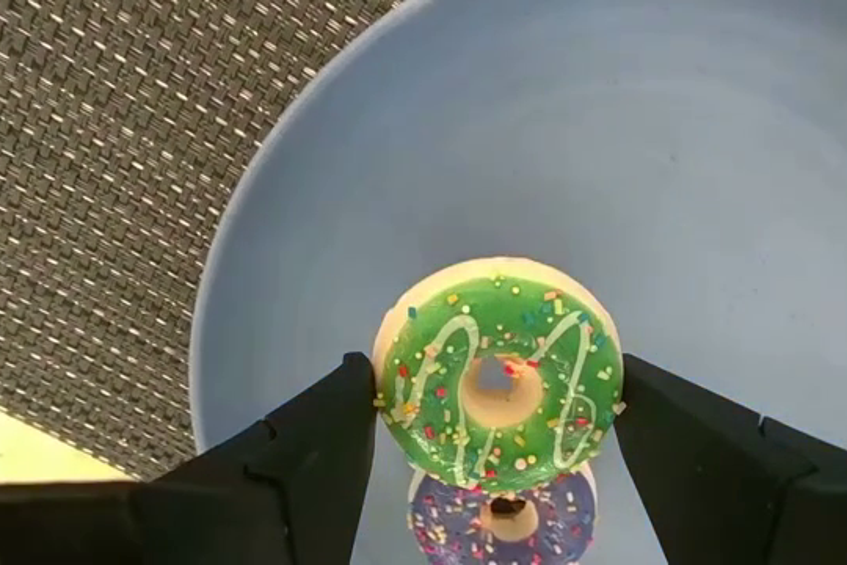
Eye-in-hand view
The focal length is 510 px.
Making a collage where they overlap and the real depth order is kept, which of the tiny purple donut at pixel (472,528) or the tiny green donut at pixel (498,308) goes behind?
the tiny purple donut
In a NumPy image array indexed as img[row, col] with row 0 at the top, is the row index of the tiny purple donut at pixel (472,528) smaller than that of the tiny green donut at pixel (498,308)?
no
